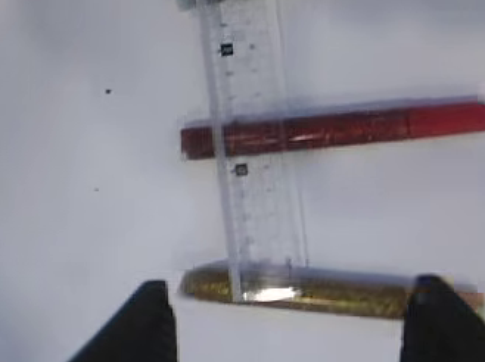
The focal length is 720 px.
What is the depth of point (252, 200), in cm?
31.1
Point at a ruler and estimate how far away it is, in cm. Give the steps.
Location: (241, 24)
Edges: (211, 107), (284, 98)
Size in pixels = sqrt((284 - 211)^2 + (107 - 98)^2) = 74 px
True size ≈ 3.2 cm
Depth = focal length * true size / size in pixels = 720 * 3.2 / 74 = 31.1 cm
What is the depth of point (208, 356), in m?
0.328
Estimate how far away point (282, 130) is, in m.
0.304
